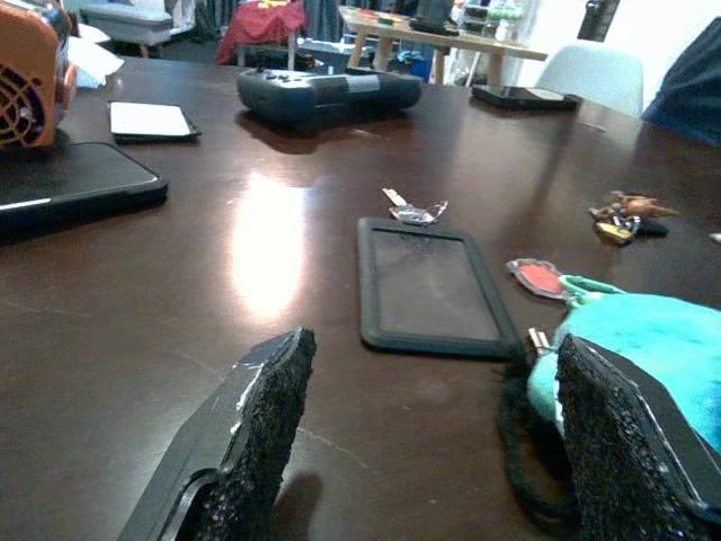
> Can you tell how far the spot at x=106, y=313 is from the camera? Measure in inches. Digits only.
6.7
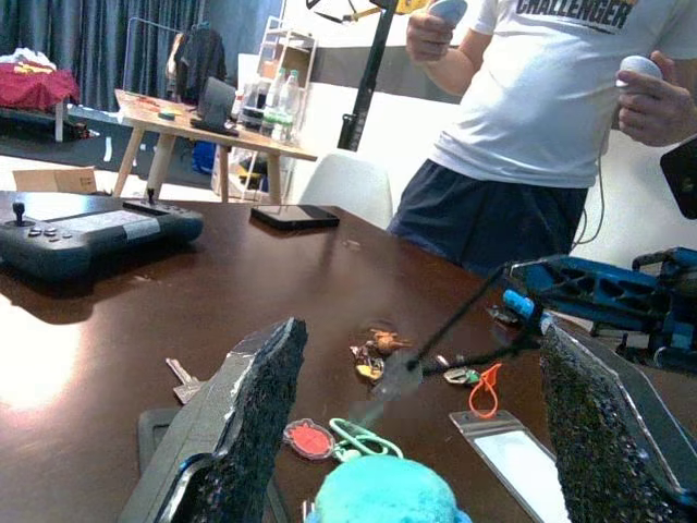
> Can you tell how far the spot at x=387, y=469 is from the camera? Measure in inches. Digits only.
8.8
